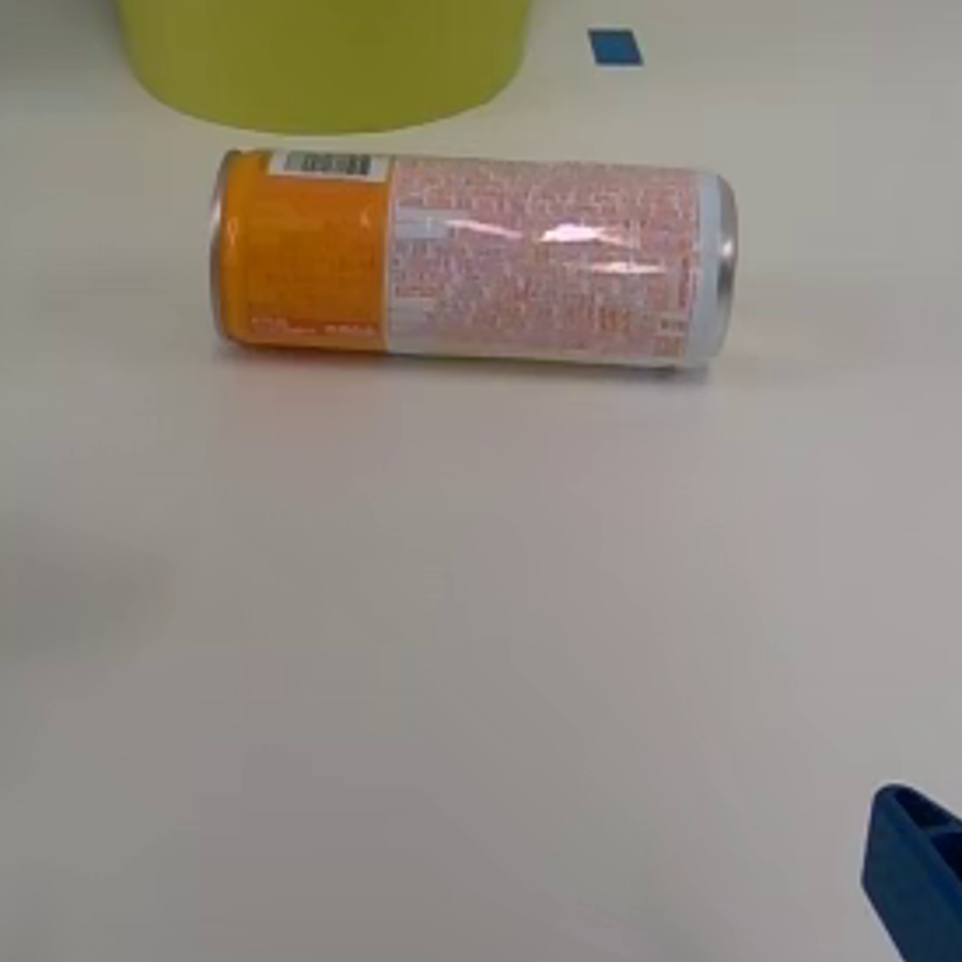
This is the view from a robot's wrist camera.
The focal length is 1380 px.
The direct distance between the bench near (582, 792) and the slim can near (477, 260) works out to 14.1 cm.
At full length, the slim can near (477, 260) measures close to 13.1 cm.
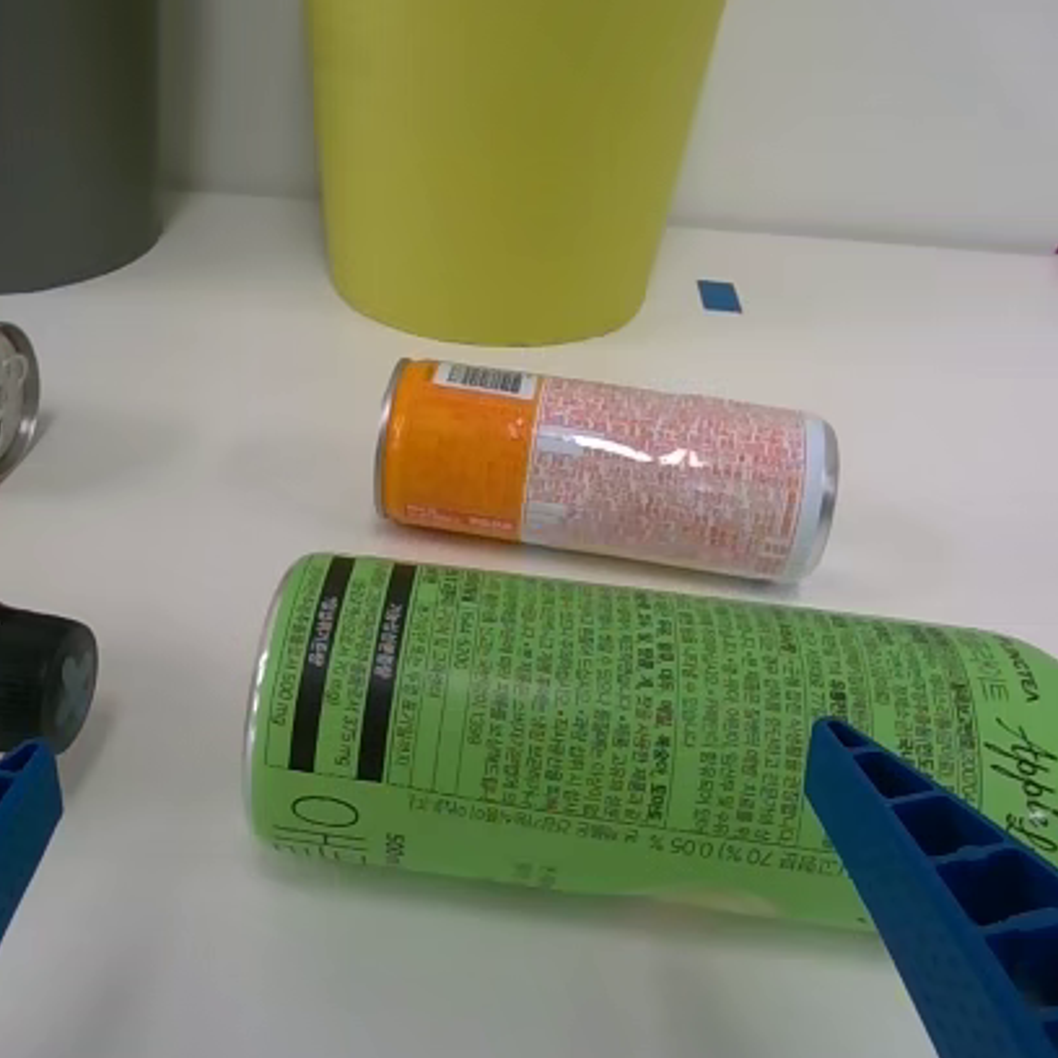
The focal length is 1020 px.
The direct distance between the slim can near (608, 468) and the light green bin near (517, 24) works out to 17.7 cm.
